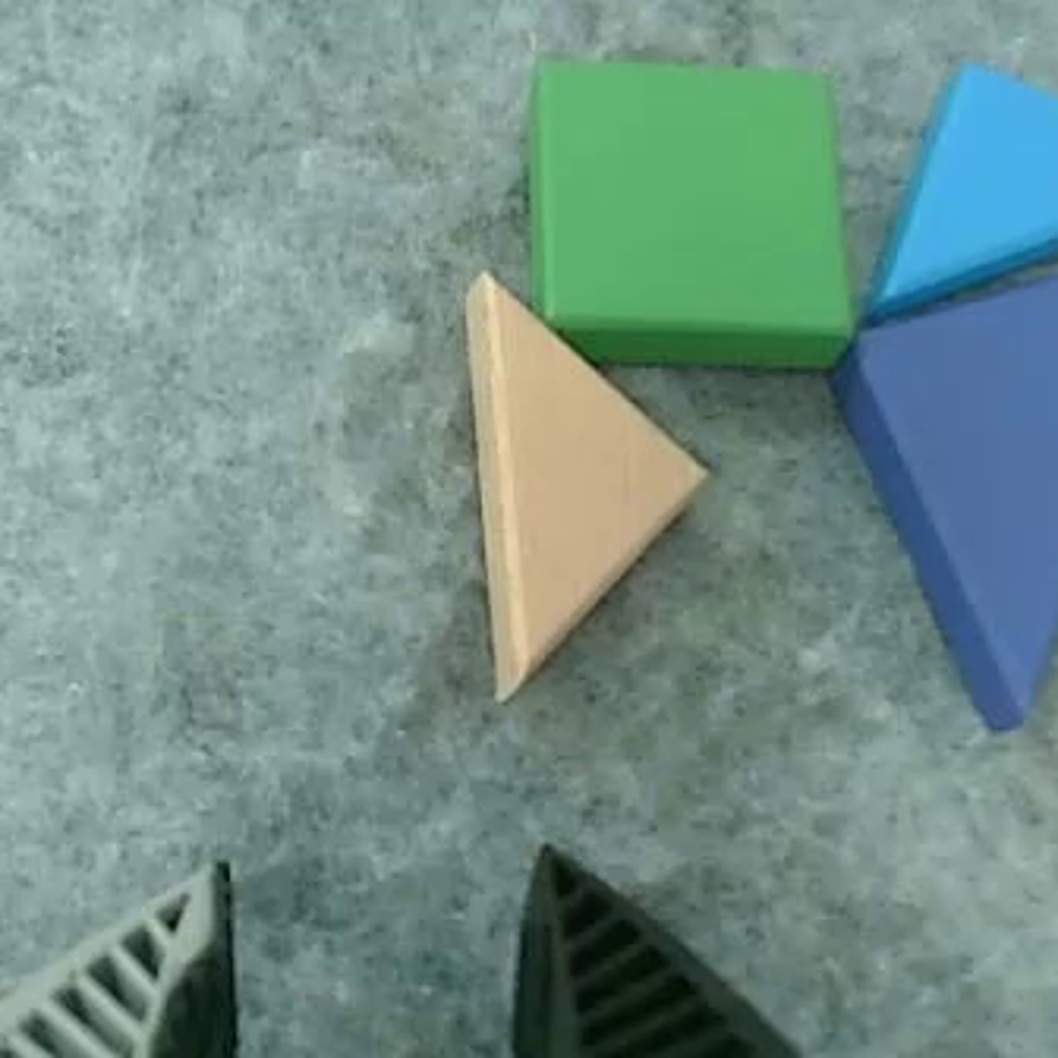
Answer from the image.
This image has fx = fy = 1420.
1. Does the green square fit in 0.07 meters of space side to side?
Yes.
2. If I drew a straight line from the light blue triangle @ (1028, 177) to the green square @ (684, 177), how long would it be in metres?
0.042
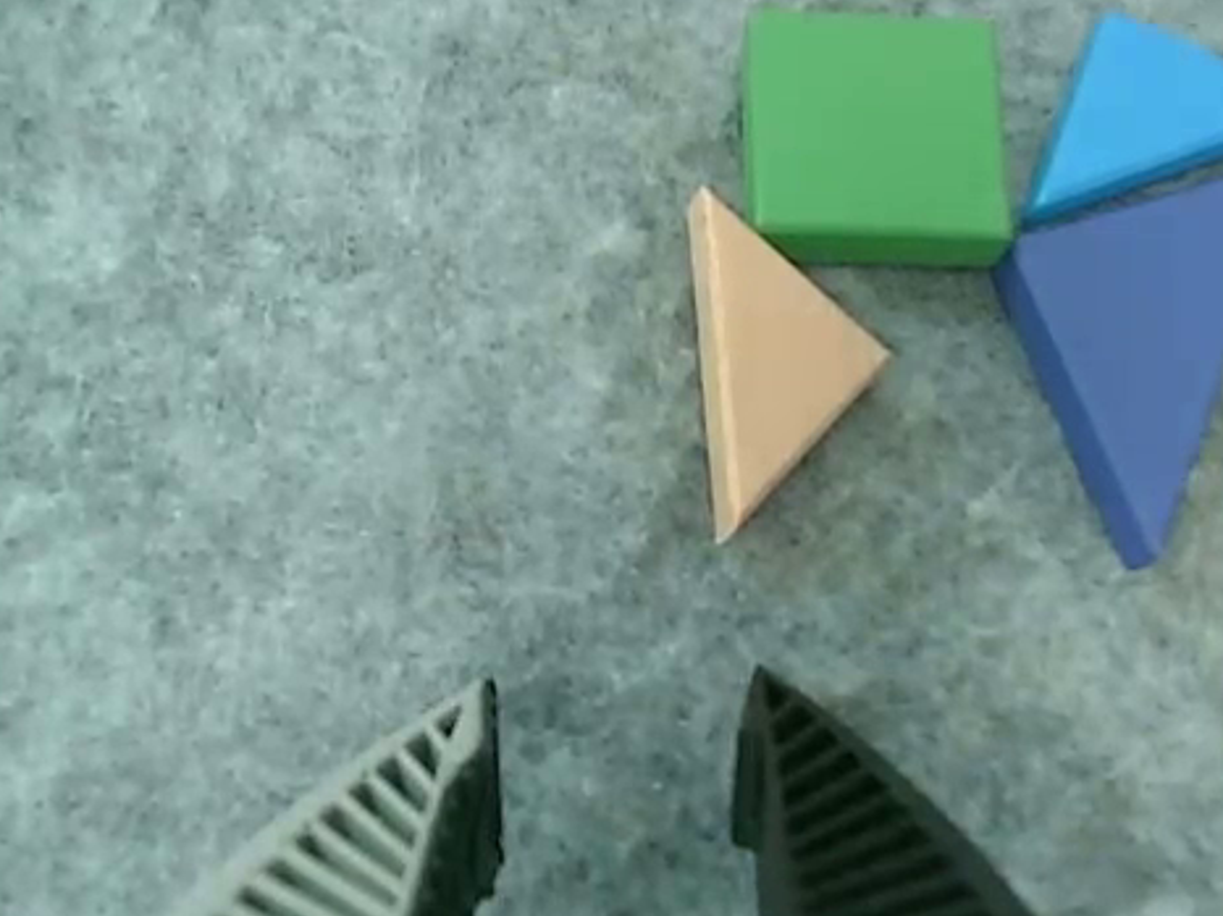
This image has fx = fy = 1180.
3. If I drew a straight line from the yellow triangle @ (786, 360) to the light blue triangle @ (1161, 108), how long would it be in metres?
0.069
